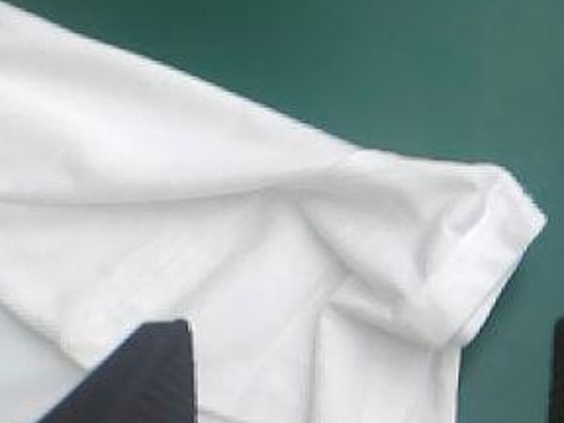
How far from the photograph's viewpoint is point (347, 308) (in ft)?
1.520

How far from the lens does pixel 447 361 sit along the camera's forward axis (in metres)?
0.453

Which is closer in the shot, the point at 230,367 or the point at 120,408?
the point at 120,408

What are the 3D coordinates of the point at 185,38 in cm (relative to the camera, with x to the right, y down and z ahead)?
(-5.5, -9.9, 55.1)

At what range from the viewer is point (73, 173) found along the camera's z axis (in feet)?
1.652

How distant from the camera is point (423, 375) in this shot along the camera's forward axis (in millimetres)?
450

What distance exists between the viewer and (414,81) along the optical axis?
0.527 metres

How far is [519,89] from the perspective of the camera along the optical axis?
0.521 m

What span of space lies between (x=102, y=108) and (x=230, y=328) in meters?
0.142

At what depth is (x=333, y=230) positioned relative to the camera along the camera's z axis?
48.2 cm

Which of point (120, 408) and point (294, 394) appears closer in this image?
point (120, 408)

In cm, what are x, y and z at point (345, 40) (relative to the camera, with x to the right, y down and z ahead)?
(3.6, -9.8, 54.4)

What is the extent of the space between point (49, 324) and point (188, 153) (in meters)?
0.108

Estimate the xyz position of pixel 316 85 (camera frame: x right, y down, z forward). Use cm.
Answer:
(1.9, -7.0, 53.0)

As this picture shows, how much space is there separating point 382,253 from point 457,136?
8.4 centimetres

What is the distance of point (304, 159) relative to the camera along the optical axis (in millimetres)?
498

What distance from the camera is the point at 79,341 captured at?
0.465 metres

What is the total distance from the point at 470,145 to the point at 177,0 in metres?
0.193

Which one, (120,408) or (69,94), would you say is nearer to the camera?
(120,408)

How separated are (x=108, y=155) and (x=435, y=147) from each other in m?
0.170

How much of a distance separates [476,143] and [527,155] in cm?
2.7
